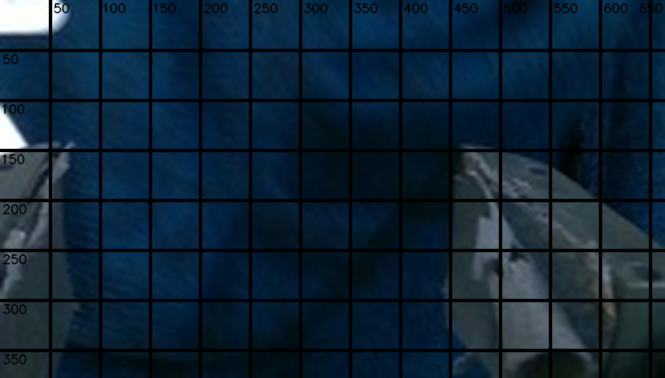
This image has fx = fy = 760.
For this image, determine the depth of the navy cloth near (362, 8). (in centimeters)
18.3
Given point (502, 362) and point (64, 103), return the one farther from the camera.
point (64, 103)
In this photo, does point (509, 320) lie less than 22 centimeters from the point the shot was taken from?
Yes
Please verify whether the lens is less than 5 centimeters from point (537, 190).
No
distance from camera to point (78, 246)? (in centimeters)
15.9
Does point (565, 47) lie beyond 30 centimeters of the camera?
No
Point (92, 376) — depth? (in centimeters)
16.4
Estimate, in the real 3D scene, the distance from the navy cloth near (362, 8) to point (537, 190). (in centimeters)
10.0
